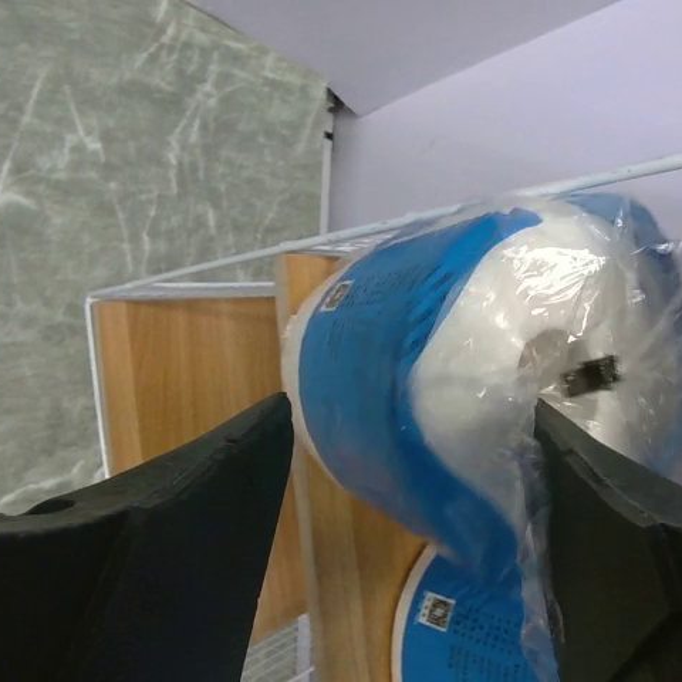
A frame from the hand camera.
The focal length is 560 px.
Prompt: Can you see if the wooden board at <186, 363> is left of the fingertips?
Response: Yes.

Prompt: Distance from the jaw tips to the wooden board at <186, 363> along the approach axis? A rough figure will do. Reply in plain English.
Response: Approx. 180 millimeters.

